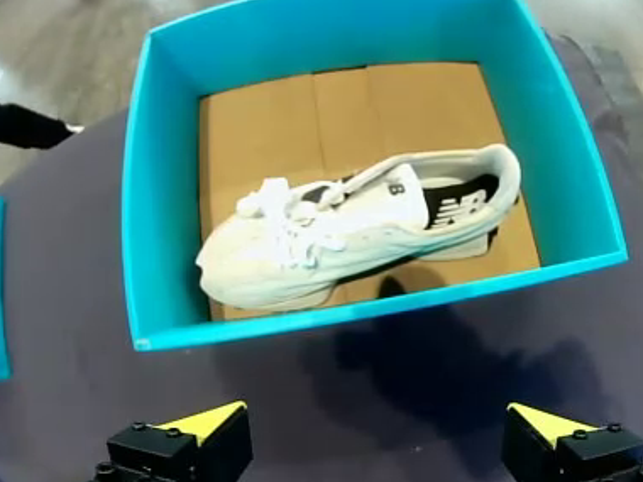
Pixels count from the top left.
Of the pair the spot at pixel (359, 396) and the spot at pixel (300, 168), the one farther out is the spot at pixel (300, 168).
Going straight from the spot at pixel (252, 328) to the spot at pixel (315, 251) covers 77mm.
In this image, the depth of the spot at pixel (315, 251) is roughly 262mm.
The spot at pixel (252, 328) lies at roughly 214mm from the camera.
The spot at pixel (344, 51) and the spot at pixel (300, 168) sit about 147mm from each other.
